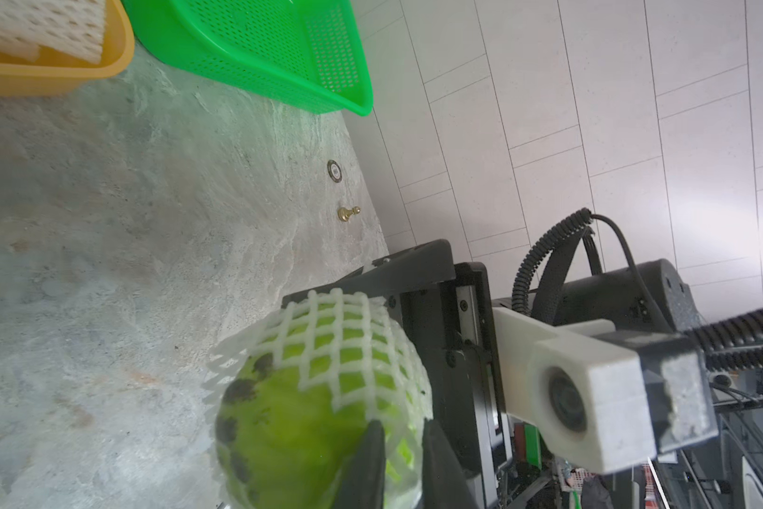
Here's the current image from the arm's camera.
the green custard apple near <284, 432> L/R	left
